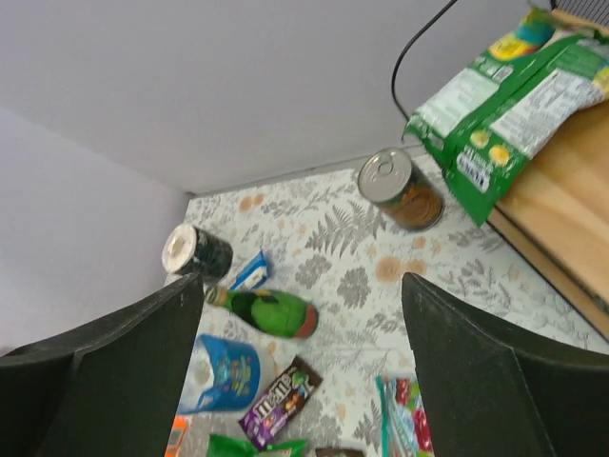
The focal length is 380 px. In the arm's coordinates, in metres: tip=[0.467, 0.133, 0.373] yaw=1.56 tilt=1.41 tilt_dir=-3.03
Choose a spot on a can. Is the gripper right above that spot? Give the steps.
Can: pixel (401, 189)
Where the gripper would land: (514, 374)
Gap right in the image ≈ -0.050 m
Gap up in the image ≈ 0.197 m
Image right, in the arm's axes = (cos(yaw), sin(yaw)) = (cos(1.56), sin(1.56)) = (0.011, 1.000)
Image up, in the arm's axes = (-sin(yaw), cos(yaw)) = (-1.000, 0.011)
Move = gap right × image right + gap up × image up = -0.050 × (0.011, 1.000) + 0.197 × (-1.000, 0.011) = (-0.198, -0.048) m
New position = tip + move = (0.467, 0.133) + (-0.198, -0.048) = (0.269, 0.085) m
Distance to move = √((-0.198)² + (-0.048)²) = 0.204 m
Lined up (within 0.02 m)? 0.204 ≥ 0.02, so no
